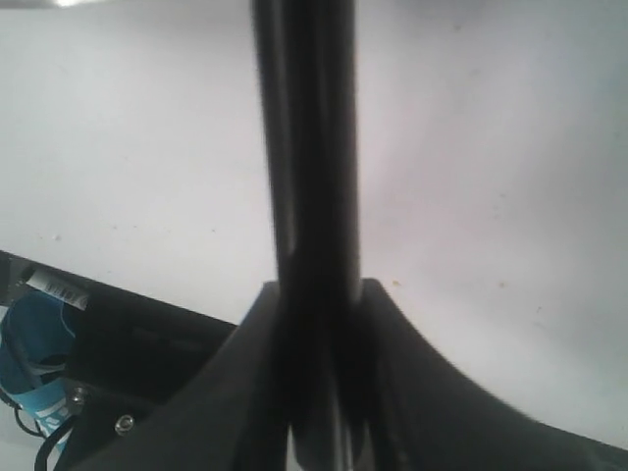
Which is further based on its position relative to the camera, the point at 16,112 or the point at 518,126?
the point at 16,112

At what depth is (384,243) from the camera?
137 millimetres

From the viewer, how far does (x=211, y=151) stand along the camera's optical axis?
124mm

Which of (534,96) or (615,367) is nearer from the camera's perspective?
(534,96)

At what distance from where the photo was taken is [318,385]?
0.101 metres

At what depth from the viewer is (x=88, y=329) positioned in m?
0.247

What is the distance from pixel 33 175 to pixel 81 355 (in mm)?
128

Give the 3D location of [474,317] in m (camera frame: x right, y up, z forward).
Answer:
(0.051, -0.032, 0.154)

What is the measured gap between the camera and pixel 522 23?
0.285 ft

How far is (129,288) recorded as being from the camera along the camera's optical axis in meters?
0.183

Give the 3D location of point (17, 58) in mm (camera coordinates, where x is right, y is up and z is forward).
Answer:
(-69, 37, 115)

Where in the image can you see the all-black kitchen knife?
(309,147)

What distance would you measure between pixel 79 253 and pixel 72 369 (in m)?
0.095

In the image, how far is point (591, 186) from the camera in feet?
0.359

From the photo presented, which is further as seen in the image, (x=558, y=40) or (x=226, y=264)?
(x=226, y=264)

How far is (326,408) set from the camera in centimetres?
10.1

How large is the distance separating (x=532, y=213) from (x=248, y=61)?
2.99 inches
